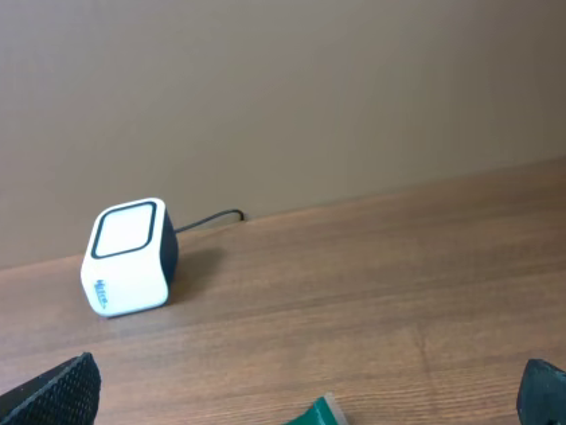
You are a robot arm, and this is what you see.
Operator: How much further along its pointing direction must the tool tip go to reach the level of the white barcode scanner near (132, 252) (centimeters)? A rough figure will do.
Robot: 34cm
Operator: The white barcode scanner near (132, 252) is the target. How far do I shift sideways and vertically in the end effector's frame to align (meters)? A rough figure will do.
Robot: left: 0.19m; down: 0.16m
